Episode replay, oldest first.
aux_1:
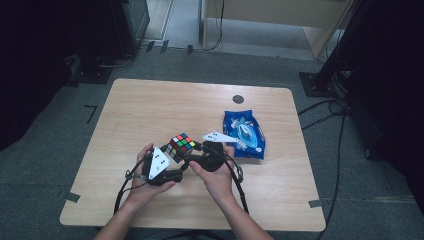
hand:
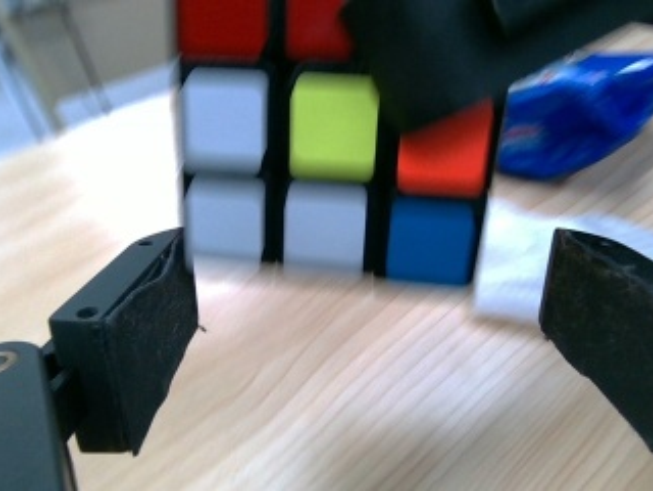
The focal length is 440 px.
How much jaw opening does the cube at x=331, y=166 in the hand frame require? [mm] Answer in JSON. {"estimate_mm": 16}
